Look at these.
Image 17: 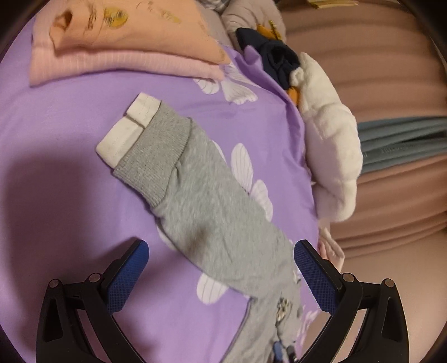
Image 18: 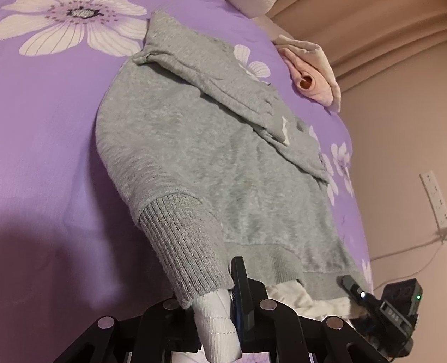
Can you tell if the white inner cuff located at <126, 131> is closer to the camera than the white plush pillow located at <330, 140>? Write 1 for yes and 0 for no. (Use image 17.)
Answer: 1
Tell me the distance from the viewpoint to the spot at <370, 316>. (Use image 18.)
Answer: Approx. 8.5 inches
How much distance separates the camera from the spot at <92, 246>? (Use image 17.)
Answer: Approx. 3.1 inches
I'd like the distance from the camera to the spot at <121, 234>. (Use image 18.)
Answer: Approx. 4.8 inches
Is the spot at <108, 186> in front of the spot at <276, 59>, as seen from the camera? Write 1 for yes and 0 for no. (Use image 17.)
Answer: 1
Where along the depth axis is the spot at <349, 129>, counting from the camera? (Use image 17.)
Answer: Approx. 14.8 inches
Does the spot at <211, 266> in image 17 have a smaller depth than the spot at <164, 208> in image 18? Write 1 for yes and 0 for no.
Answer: 0
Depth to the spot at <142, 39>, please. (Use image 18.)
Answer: Approx. 9.1 inches
